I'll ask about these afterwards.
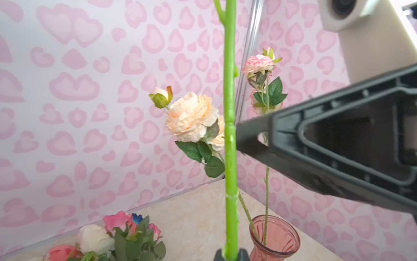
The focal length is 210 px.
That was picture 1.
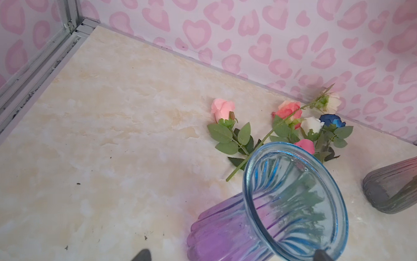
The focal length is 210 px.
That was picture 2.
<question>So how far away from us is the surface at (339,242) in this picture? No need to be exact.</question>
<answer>Maybe 0.15 m.</answer>
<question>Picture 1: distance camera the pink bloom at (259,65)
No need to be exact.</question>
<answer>Around 0.46 m.</answer>
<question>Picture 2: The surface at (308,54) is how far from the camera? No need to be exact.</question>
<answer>It's 0.56 m away.</answer>
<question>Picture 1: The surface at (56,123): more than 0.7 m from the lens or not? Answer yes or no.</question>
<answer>no</answer>
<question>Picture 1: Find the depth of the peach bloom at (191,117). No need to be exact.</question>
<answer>Approximately 0.28 m.</answer>
